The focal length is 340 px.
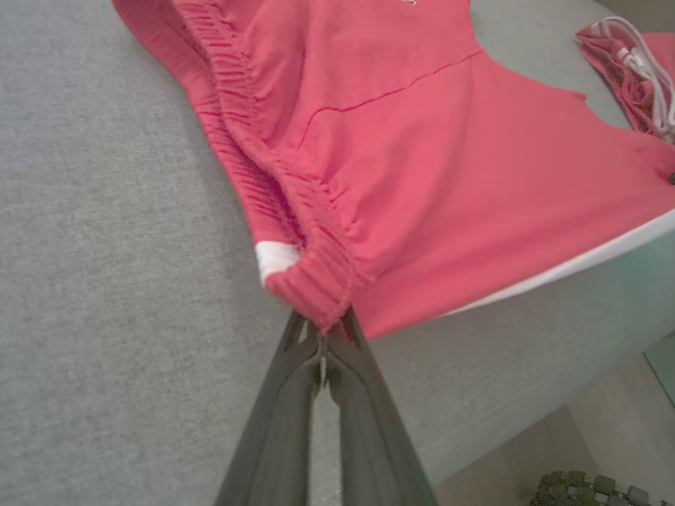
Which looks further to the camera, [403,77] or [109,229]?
[403,77]

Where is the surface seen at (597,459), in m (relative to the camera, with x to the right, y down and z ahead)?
(0.478, 0.381, 0.614)

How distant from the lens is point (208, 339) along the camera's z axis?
0.13 m

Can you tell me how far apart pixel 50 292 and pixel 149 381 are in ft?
0.16

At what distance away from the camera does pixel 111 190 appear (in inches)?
5.41

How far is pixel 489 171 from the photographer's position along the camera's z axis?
21.7 cm

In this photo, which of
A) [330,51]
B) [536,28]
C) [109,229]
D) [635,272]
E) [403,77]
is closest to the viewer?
[109,229]

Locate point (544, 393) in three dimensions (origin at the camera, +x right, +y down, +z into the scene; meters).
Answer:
(0.128, 0.087, 0.211)

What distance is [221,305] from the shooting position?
0.14 meters

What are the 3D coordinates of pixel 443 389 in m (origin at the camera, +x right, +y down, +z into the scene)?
(0.053, 0.069, 0.172)

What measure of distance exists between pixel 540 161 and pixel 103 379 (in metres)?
0.27

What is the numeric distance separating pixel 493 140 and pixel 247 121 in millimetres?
164

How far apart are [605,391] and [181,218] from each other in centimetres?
87.0

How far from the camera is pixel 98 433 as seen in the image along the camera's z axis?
4.30 inches

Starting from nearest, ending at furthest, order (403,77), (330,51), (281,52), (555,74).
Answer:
(281,52) → (330,51) → (403,77) → (555,74)

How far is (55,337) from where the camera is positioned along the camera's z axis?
0.11 meters

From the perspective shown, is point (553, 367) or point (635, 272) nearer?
point (553, 367)

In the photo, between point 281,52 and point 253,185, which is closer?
point 253,185

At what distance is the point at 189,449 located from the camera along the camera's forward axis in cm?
12.0

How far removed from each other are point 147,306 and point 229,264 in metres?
0.04

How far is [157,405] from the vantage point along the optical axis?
119mm

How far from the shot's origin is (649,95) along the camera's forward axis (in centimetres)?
32.7

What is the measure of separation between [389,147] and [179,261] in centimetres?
11.6
